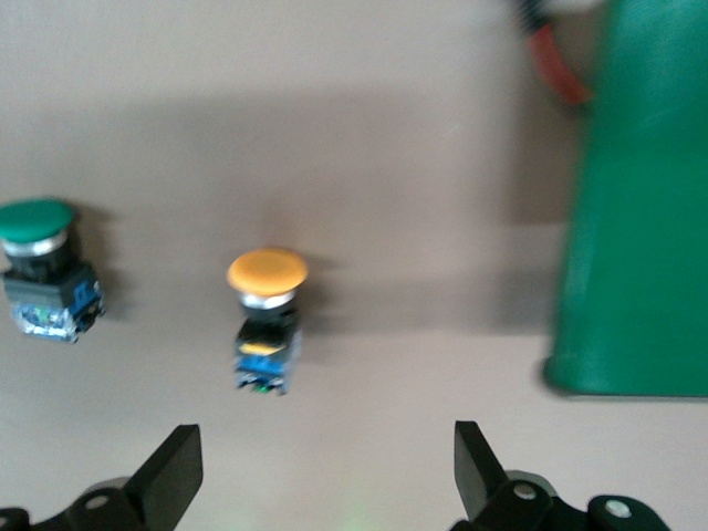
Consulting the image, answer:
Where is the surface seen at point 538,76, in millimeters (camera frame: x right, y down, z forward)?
(79, -85, 186)

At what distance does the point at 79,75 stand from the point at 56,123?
0.029m

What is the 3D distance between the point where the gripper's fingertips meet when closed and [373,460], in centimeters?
17.8

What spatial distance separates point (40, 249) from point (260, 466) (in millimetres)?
220

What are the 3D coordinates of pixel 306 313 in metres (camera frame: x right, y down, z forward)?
(-0.030, 0.026, 0.260)

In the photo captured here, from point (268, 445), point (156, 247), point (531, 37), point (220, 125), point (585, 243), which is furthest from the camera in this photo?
point (268, 445)

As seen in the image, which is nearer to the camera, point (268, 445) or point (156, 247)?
point (156, 247)

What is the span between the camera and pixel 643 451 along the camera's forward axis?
0.293 m

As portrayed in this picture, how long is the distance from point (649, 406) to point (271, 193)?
269 mm

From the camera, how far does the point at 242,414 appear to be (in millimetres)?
308

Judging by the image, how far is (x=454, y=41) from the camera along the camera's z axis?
18.2 centimetres

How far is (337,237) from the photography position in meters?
0.233

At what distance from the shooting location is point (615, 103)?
13.2cm

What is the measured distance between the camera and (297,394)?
0.963 feet

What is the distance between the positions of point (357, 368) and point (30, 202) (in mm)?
208

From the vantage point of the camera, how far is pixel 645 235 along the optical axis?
146mm

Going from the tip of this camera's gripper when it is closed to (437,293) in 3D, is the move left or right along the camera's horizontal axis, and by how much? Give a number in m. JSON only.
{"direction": "right", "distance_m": 0.056}

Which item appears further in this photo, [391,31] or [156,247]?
[156,247]

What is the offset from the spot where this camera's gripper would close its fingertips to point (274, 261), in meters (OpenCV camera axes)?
(-0.032, -0.067, 0.055)

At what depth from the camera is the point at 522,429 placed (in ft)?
0.957

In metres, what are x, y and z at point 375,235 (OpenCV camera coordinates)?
(0.010, -0.019, 0.230)

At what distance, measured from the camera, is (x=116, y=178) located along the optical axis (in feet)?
0.745

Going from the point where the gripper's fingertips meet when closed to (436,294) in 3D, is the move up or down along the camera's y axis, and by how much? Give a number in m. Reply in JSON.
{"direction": "up", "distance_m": 0.048}

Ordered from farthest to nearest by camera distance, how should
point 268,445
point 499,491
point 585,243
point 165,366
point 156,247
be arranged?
point 268,445
point 165,366
point 156,247
point 585,243
point 499,491

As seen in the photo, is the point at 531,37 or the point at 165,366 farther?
the point at 165,366

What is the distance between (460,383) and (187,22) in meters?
0.247

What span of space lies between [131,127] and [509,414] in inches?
11.12
